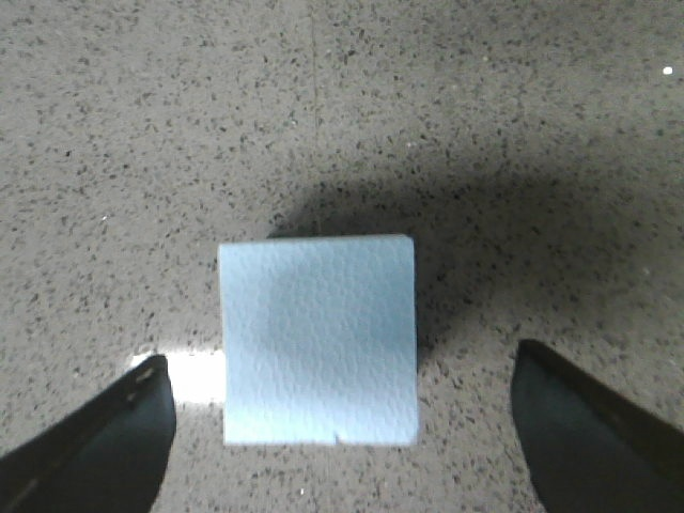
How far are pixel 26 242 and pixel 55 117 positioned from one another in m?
0.06

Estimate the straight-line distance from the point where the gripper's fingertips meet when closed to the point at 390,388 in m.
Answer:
0.05

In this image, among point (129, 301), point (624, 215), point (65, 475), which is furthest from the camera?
point (129, 301)

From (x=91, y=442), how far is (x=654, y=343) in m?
0.21

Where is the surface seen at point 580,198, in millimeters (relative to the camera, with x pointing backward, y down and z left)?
(-211, -18, -96)

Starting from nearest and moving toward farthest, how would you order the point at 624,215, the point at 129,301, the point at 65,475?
the point at 65,475
the point at 624,215
the point at 129,301

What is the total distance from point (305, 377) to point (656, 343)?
0.471ft

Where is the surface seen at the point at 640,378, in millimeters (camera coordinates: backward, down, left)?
(-210, 53, -119)

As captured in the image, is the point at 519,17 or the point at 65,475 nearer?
the point at 65,475

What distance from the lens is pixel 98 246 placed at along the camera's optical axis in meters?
0.23

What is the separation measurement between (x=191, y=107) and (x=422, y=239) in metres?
0.11

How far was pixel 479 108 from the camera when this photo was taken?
21.4cm

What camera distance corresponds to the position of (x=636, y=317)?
20.9cm

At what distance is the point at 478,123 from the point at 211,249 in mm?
123

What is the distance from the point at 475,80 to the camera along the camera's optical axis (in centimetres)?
21.4

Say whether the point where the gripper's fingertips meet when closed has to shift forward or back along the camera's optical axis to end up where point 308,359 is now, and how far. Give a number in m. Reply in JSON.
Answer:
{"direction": "forward", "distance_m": 0.044}

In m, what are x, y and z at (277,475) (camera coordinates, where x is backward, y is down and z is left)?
(-0.225, 0.098, 0.026)

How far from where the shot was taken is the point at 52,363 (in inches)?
9.19

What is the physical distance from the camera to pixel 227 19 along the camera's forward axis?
0.731ft

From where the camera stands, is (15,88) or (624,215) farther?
(15,88)

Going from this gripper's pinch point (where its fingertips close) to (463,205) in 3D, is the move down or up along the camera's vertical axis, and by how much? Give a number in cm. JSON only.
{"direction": "up", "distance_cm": 4.8}

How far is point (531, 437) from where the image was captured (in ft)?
0.35

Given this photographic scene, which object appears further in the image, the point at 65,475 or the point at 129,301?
the point at 129,301

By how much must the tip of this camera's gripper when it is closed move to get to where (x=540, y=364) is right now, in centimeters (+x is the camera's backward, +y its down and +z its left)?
(1.6, -0.9, -3.5)

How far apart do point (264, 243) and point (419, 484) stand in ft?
0.42

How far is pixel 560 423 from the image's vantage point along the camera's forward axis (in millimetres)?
94

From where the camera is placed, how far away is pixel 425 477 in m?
0.22
